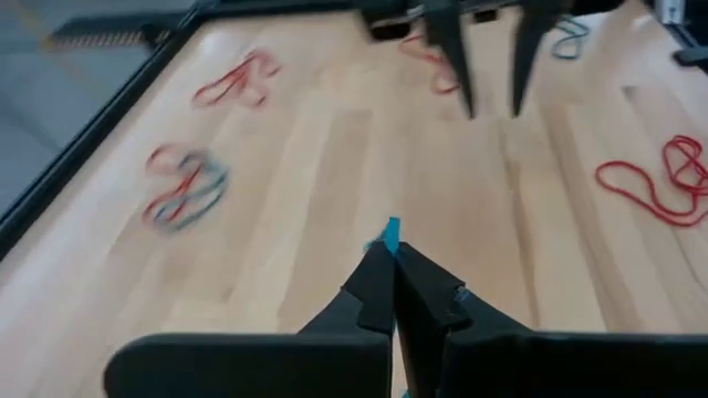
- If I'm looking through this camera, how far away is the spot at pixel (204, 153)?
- 41.8cm
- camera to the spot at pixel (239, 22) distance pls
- 64.3cm
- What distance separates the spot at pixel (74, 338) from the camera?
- 28.1cm
